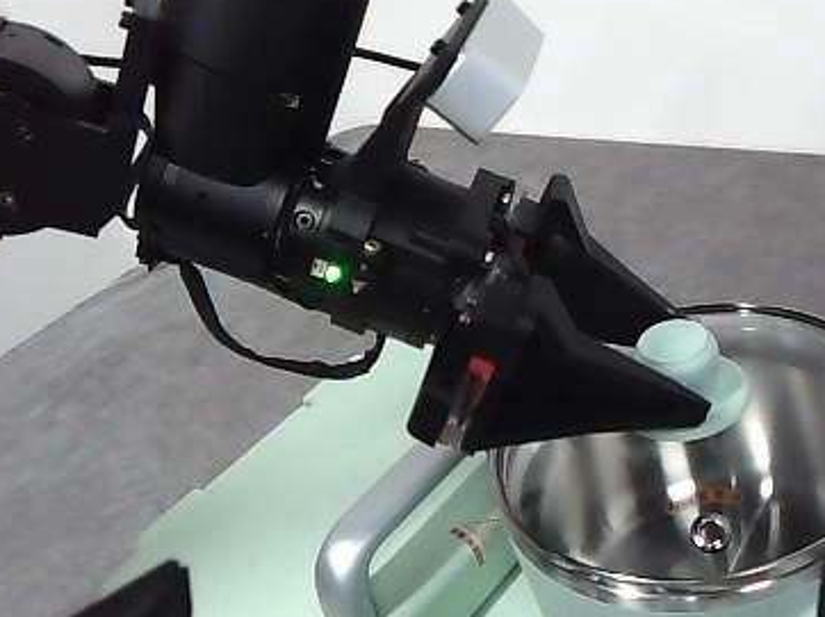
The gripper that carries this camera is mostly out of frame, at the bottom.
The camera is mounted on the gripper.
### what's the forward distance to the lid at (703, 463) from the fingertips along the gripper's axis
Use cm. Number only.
26.5

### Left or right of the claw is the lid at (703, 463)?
right

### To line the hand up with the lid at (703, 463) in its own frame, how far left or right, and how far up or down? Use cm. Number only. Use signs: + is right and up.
[8.0, -12.3]

